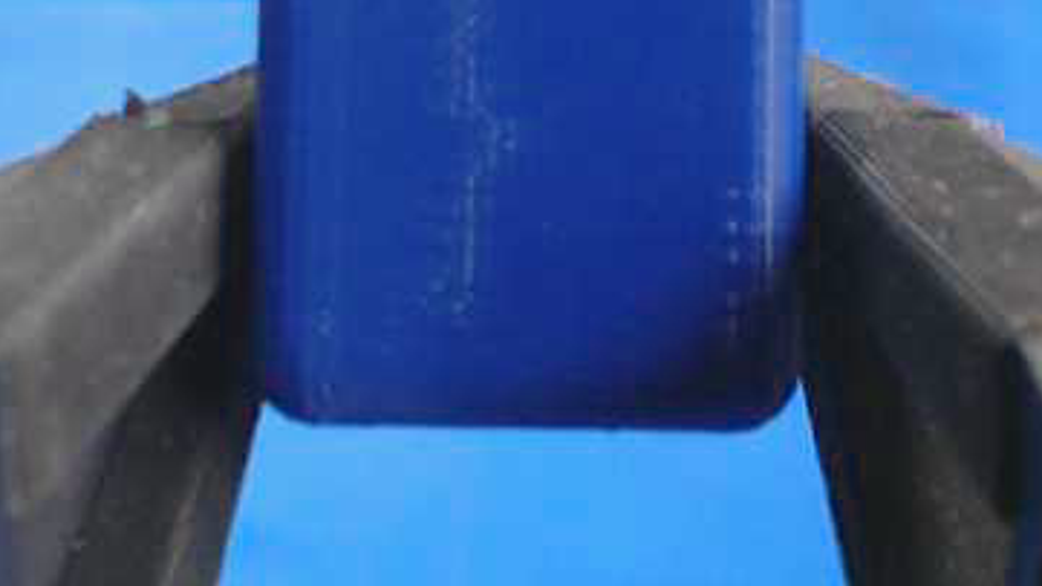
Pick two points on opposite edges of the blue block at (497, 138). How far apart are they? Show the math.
Physical size ≈ 3.9 cm
Endpoints: (258, 135), (800, 143)
Size in the image = √((800 − 258)² + (143 − 135)²) = 542 px
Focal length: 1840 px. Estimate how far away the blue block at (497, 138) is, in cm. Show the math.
Distance = focal length × physical size / size in the image = 1840 × 3.9 / 542 = 13.2 cm
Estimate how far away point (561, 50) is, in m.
0.131
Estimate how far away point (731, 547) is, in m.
0.469
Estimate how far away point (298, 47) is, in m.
0.131
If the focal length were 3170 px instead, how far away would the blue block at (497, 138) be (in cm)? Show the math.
Distance = focal length × physical size / size in the image = 3170 × 3.9 / 542 = 22.8 cm
